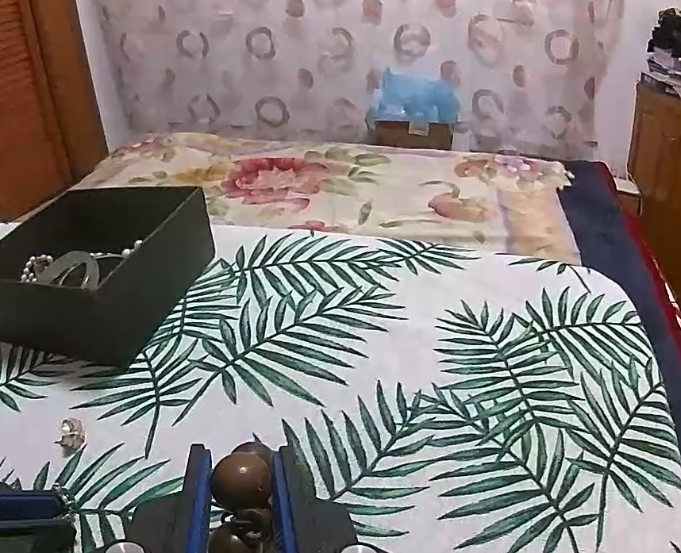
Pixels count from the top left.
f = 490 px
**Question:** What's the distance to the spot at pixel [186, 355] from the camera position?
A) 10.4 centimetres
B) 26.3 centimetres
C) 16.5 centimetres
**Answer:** B

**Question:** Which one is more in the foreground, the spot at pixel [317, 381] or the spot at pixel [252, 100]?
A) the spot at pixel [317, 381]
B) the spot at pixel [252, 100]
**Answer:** A

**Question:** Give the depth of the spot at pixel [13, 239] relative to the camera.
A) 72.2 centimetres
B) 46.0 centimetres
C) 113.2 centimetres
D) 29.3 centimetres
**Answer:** D

